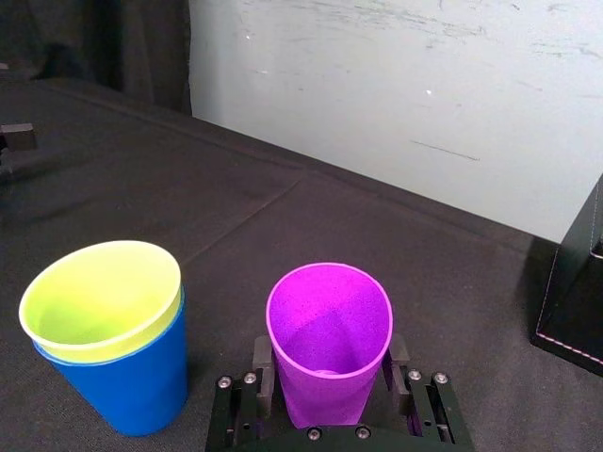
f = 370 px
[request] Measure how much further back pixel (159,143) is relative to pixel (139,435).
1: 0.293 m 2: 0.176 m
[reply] 1
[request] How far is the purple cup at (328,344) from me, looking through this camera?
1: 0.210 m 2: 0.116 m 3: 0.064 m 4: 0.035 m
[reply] 1
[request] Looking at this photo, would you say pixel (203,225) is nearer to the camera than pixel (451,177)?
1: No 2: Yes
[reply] 2
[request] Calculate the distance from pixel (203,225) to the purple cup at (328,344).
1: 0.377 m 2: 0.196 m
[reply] 2
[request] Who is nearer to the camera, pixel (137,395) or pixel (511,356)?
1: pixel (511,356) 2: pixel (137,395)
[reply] 2
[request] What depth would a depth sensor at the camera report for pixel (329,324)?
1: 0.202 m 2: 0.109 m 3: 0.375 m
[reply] 1
